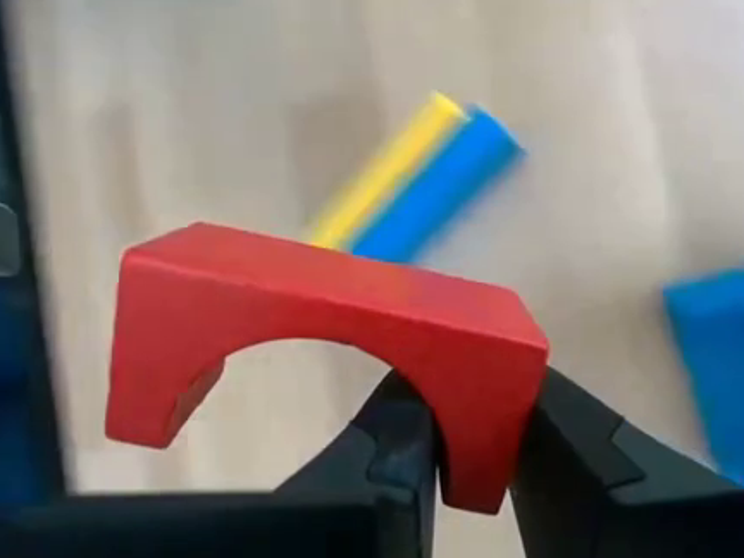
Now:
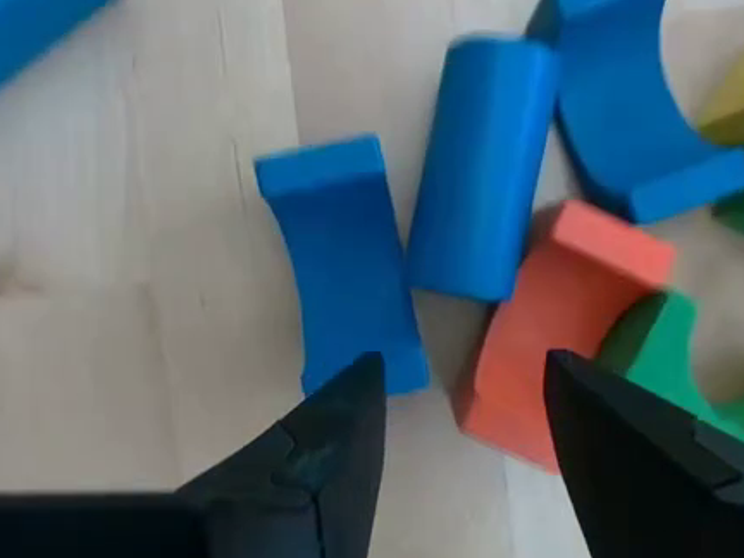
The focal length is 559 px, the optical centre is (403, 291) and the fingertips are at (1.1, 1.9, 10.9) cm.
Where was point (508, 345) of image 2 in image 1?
out of view
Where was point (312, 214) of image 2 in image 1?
[718, 329]
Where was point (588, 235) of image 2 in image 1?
out of view
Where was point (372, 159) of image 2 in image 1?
out of view
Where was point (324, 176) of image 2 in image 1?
[734, 298]
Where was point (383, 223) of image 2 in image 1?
out of view
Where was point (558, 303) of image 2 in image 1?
out of view
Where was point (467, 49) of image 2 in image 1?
out of view
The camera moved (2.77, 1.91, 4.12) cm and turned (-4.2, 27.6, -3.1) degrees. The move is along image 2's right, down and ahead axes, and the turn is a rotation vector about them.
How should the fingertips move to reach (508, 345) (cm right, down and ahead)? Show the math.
Match in image 1: out of view, so can't triangulate
Estimated depth ≈ 14.5 cm
Right of the camera = (x - centre x) × depth / focal length = (508 - 403) × 14.5 / 559 = 2.7 cm
Down from the camera = (y - centre y) × depth / focal length = (345 - 291) × 14.5 / 559 = 1.4 cm
Offset = (right, down, depth) - fingertips = (2.7, 1.4, 14.5) - (1.1, 1.9, 10.9) = (1.6, -0.5, 3.6) cm
Between the fingers? no
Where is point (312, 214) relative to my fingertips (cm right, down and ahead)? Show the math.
Match in image 1: (718, 329)
Lens distortion: small
Without the rotation = (718, 329) rotated by (4.2, -27.6, 3.1) degrees = (419, 293)
Parallax in x = 419 - 312 = 107 px
Pixels from centre = 419 - 403 = 16 px
Depth = (focal length × move right - pixels from centre × move ahead) / parallax = (559 × 2.77 - 16 × 4.12) / 107 = (1548.43 - 65.92) / 107 = 1482.51 / 107 = 13.9 cm
Right of the camera = (x - centre x) × depth / focal length = (312 - 403) × 13.9 / 559 = -2.3 cm
Down from the camera = (y - centre y) × depth / focal length = (214 - 291) × 13.9 / 559 = -1.9 cm
Offset = (right, down, depth) - fingertips = (-2.3, -1.9, 13.9) - (1.1, 1.9, 10.9) = (-3.4, -3.8, 3.0) cm
Between the fingers? no
